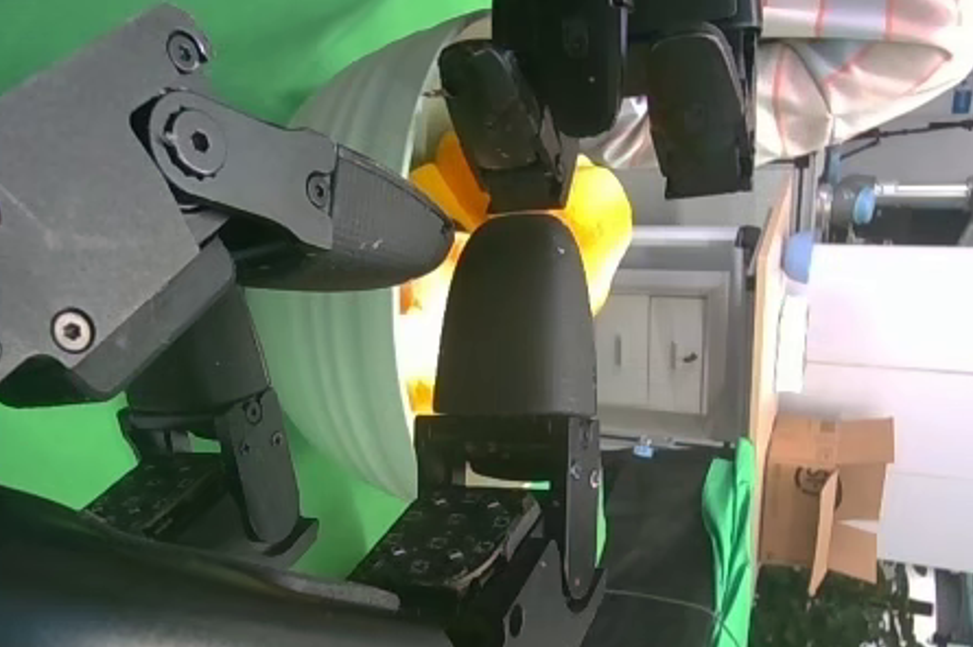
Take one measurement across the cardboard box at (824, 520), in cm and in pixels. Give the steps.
Real span ≈ 44.6 cm
Opposite edges: (821, 582), (831, 423)
Span in the image = √((831 - 821)² + (582 - 423)²) = 159 px
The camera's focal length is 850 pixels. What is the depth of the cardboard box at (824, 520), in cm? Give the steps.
Distance = focal length × real span / span in the image = 850 × 44.6 / 159 = 238.4 cm
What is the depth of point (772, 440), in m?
2.38
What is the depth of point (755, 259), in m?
1.91
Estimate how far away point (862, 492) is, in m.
2.38
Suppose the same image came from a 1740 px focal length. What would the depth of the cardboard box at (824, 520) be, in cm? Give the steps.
Distance = focal length × real span / span in the image = 1740 × 44.6 / 159 = 488.1 cm
